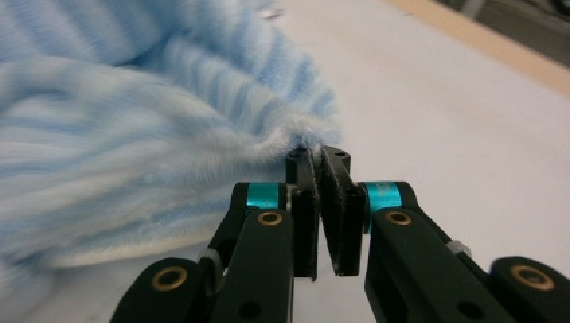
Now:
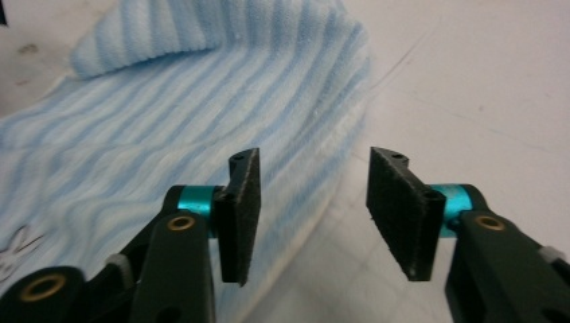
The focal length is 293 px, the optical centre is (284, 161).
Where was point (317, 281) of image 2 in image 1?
out of view
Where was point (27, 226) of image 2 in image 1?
out of view
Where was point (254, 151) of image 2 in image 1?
moved
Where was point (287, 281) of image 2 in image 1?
out of view
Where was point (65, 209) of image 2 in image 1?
out of view
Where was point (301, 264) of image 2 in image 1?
out of view
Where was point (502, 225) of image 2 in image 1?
on the gripper
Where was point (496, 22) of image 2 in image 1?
[484, 167]
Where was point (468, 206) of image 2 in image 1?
on the gripper
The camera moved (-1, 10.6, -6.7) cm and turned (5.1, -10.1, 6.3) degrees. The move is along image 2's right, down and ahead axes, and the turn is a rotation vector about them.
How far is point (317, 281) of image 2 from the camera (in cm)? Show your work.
In image 1: out of view, so can't triangulate
Estimated depth ≈ 12.6 cm
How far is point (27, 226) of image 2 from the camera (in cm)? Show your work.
In image 1: out of view, so can't triangulate
Estimated depth ≈ 15.9 cm
